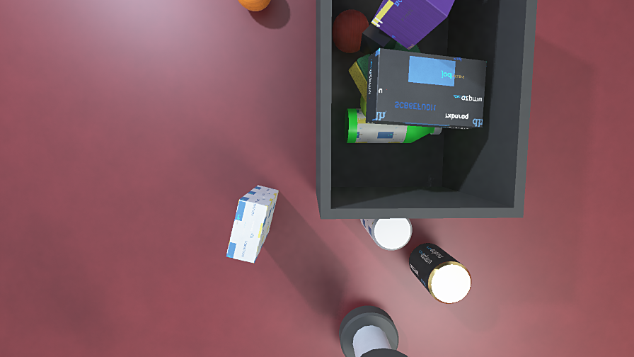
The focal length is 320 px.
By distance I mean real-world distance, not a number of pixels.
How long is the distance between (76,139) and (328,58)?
518 mm

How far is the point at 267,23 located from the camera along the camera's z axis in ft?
1.908

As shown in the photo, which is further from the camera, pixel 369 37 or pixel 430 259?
pixel 430 259

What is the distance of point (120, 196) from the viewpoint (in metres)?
0.605

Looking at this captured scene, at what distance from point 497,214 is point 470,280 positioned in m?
0.177

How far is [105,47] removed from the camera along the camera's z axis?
57.8cm

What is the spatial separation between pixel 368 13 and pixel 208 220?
49.5 cm

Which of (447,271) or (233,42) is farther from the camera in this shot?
(233,42)

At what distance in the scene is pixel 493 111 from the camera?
0.445 m

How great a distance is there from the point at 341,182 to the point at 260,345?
371 millimetres

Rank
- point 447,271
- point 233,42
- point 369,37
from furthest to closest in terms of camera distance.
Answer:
point 233,42
point 447,271
point 369,37

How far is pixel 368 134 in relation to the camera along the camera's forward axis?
0.547m

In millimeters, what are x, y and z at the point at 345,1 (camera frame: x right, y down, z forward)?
(53, -326, 579)

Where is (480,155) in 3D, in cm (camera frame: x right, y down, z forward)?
(24.9, -3.5, 48.0)

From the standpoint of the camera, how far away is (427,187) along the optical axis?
1.992 feet

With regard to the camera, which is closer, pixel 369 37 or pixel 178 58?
pixel 369 37

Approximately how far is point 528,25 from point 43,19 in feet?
2.563

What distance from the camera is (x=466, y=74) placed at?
1.401 ft

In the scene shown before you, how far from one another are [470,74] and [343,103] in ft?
0.760

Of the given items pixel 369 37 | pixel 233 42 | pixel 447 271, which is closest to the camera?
pixel 369 37

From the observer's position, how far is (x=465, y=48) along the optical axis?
522 millimetres

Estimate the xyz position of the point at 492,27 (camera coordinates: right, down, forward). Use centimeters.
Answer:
(24.9, -21.4, 44.8)

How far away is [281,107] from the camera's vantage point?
0.597 metres
